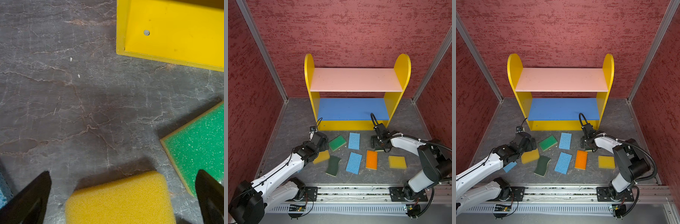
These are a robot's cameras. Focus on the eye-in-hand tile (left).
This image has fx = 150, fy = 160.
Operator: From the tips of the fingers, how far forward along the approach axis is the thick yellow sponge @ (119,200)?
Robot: 3.2 cm
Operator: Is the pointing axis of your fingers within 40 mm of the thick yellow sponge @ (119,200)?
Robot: no
